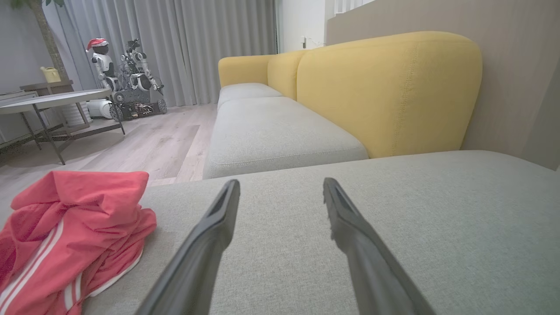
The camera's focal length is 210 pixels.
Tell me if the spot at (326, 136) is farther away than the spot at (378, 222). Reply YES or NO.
YES

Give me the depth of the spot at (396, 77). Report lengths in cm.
62.7

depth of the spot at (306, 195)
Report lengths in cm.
38.6

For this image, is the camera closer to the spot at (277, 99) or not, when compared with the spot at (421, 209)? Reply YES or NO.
NO

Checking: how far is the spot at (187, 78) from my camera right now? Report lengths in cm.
331.2

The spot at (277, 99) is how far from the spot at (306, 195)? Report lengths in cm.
114.1

